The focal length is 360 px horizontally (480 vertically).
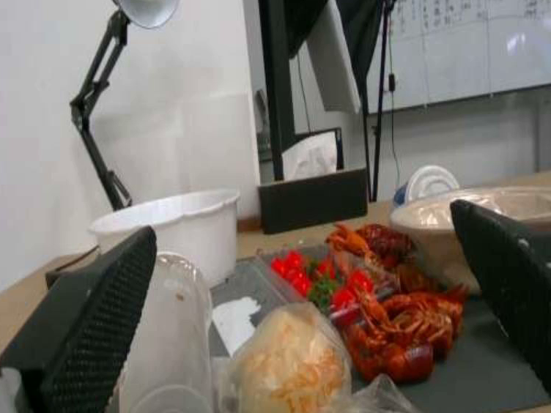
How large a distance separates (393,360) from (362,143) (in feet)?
9.22

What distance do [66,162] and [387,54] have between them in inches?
92.17

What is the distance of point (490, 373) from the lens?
10.58 inches

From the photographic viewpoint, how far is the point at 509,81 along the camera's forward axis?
267.4 cm

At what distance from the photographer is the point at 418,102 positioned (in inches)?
104.61

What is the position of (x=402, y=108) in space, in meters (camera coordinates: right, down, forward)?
(0.958, -0.549, 2.655)

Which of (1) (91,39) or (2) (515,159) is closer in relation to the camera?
(1) (91,39)

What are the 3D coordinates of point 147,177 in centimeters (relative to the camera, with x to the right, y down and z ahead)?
(-29.7, -5.0, 83.3)

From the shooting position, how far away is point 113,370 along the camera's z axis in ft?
0.32

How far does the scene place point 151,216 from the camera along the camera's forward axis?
0.63m

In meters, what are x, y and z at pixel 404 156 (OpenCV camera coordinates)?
(1.123, -0.320, 3.066)

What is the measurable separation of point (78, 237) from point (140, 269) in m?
0.85

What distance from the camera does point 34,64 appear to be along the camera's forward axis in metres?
0.79

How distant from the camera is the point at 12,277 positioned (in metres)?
0.84

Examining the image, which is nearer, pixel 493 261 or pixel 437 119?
pixel 493 261

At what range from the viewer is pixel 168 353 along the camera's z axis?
0.767 ft

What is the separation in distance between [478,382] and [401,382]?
0.176ft

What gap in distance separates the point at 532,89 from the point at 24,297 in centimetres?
332.0

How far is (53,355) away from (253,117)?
0.77 metres

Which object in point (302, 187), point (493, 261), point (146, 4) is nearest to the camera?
point (493, 261)

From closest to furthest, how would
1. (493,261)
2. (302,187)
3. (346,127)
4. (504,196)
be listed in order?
1. (493,261)
2. (504,196)
3. (302,187)
4. (346,127)

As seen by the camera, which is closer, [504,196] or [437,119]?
[504,196]

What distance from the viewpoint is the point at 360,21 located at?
1386 mm
